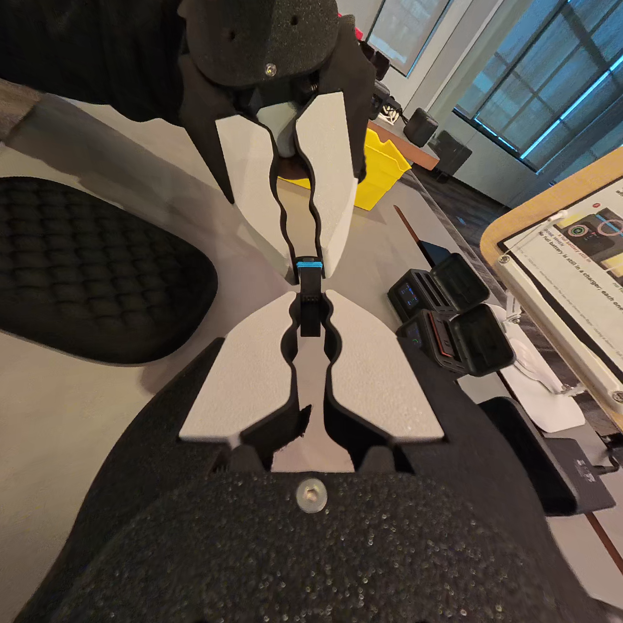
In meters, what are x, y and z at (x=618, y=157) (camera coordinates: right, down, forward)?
(0.390, -0.196, 0.333)

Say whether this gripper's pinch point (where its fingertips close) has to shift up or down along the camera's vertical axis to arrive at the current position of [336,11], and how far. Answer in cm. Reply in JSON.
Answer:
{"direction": "up", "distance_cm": 13.0}

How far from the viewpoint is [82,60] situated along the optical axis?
19.2 centimetres

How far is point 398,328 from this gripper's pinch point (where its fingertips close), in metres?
0.21

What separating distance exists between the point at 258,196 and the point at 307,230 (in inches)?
9.94

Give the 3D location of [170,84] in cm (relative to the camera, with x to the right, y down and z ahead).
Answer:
(-10.5, -16.9, 19.4)

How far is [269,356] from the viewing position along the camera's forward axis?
87mm

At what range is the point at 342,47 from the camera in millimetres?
126

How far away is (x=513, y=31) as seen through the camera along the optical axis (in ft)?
10.72

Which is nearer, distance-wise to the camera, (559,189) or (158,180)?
(158,180)

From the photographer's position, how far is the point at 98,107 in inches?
13.09

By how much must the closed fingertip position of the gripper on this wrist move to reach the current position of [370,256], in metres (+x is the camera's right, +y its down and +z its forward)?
(0.094, -0.080, 0.275)

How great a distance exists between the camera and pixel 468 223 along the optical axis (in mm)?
3553

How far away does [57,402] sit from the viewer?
153 millimetres

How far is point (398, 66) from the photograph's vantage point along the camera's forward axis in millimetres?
3303

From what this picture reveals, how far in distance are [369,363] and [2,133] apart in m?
0.43

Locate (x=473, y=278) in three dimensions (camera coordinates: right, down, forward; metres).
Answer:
(0.203, -0.041, 0.327)

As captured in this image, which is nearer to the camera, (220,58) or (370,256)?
(220,58)

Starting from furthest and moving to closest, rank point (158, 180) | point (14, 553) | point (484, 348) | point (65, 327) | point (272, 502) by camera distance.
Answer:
point (158, 180) → point (484, 348) → point (65, 327) → point (14, 553) → point (272, 502)

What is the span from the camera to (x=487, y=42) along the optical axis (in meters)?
3.03

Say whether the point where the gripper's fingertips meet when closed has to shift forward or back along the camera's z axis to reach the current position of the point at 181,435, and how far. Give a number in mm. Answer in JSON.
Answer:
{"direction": "back", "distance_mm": 80}

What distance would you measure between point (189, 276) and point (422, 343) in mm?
239

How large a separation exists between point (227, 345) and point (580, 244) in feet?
1.45

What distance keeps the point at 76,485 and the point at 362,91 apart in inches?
9.82

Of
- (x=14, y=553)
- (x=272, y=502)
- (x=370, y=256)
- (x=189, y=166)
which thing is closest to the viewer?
(x=272, y=502)

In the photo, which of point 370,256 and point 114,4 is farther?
point 370,256

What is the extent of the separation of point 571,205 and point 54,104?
648 mm
